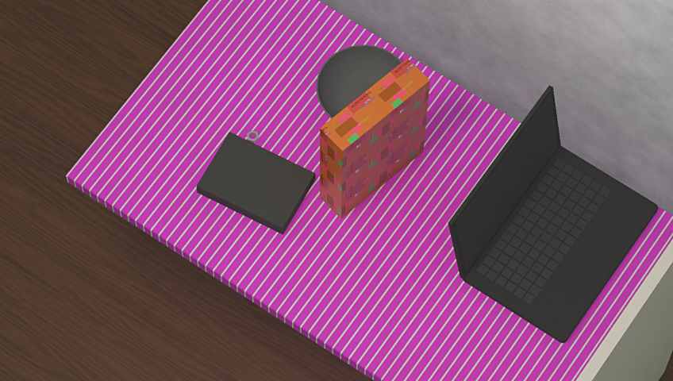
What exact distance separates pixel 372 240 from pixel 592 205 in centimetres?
39.2

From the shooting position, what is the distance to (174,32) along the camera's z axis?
5031mm

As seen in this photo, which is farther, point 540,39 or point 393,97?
point 540,39

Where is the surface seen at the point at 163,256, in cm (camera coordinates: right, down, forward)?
(-35.7, 13.7, 481.5)

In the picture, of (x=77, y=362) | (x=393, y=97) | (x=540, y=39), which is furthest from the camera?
(x=77, y=362)

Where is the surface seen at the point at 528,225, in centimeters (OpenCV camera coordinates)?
(33.7, 6.0, 407.6)

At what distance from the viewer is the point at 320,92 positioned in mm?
4150

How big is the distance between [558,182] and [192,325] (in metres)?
0.983

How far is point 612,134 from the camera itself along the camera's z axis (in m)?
4.305

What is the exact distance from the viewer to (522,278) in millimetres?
4035

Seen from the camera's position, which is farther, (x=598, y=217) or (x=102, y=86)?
(x=102, y=86)

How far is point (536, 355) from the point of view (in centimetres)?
398.9

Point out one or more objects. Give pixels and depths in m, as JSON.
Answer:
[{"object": "box", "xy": [255, 182], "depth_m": 4.087}]

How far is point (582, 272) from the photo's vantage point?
404.0cm

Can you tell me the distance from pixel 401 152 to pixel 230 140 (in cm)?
30.8

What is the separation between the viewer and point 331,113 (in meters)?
4.146

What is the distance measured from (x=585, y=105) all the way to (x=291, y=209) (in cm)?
60.6

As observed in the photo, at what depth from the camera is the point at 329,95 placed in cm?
417.4
